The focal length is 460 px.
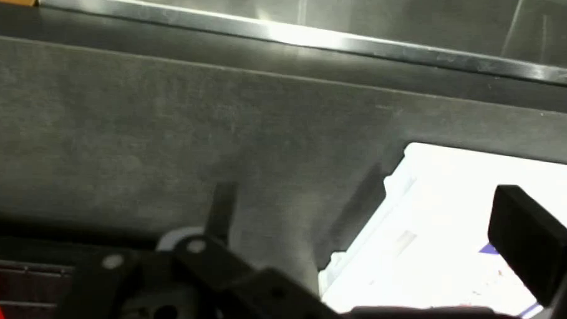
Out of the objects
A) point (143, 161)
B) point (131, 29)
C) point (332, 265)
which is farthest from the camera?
point (332, 265)

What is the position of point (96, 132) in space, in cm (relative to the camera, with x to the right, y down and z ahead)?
(-13.5, -1.9, 32.9)

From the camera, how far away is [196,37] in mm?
314

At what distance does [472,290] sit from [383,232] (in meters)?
0.126

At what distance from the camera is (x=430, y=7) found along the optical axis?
391mm

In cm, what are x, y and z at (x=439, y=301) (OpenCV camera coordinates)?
(15.3, 13.8, 45.0)

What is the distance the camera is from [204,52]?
30.5 centimetres

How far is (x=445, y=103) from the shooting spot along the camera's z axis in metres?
0.342

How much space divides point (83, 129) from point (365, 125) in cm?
20.7

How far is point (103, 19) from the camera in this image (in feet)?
0.985

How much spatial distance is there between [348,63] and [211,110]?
0.106 m

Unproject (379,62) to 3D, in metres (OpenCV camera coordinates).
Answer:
(0.073, -0.073, 0.345)

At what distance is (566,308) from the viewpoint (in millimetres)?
87

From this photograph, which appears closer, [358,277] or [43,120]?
[43,120]

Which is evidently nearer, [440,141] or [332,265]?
[440,141]

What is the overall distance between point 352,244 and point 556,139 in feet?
0.669

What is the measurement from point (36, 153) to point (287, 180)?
0.637 feet

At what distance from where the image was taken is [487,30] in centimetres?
39.0

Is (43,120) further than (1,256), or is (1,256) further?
(1,256)

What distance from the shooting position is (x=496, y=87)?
0.363 meters

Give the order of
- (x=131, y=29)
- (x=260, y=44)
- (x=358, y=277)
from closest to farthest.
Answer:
(x=131, y=29) < (x=260, y=44) < (x=358, y=277)

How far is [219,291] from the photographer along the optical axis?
95 millimetres

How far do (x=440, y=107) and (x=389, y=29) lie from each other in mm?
73
